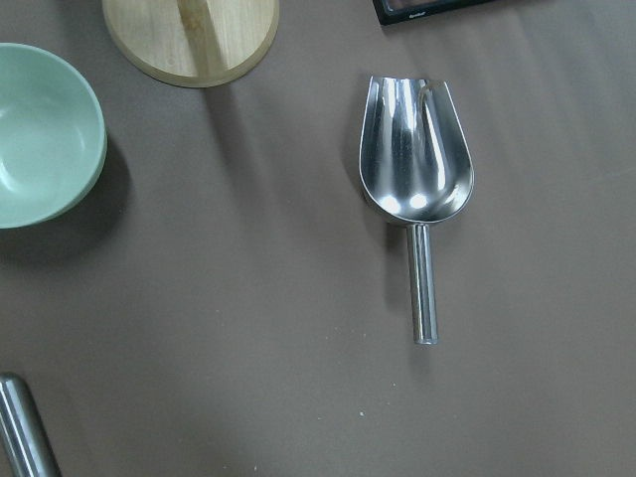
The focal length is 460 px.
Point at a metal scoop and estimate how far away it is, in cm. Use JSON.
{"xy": [415, 168], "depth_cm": 39.3}
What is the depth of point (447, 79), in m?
0.43
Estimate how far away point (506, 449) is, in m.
0.40
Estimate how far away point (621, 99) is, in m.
0.45
